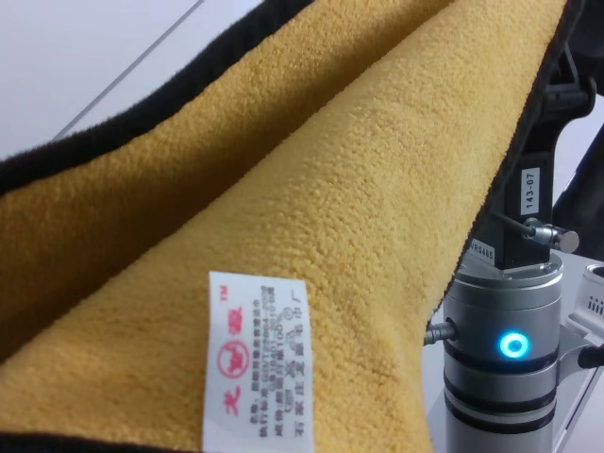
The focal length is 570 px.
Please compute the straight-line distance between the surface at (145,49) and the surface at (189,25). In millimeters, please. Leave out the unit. 60
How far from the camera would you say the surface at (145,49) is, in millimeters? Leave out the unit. 605
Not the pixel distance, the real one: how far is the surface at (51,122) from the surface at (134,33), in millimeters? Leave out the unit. 124
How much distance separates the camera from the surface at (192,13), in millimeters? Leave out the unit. 633
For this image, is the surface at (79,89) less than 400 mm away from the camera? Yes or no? no
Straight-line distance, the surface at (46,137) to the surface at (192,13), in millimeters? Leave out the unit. 208
